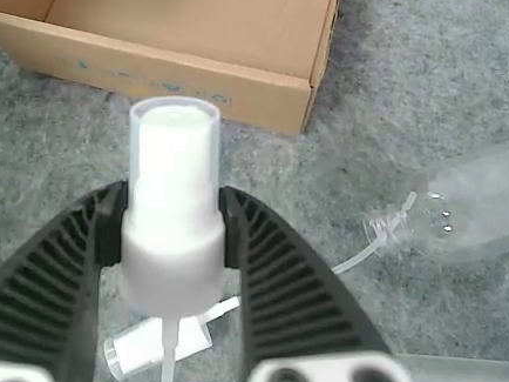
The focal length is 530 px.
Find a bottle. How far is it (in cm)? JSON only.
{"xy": [488, 203], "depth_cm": 27.5}
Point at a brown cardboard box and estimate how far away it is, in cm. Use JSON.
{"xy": [210, 2], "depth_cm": 36.8}
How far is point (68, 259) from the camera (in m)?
0.11
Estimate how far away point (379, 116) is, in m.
0.32
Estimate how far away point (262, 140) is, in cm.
31.9
